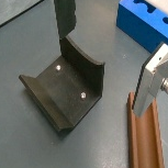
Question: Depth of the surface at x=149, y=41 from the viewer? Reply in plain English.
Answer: 38.3 centimetres, roughly.

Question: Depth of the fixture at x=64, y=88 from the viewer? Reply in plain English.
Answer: 34.6 centimetres, roughly.

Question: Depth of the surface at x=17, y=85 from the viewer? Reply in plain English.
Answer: 36.2 centimetres, roughly.

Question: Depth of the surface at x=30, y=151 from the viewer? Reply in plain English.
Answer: 29.4 centimetres, roughly.

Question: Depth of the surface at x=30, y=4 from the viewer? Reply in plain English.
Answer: 47.6 centimetres, roughly.

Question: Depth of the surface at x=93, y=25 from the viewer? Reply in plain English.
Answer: 44.5 centimetres, roughly.

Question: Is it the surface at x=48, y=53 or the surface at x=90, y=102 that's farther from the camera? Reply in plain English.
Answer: The surface at x=48, y=53 is further.

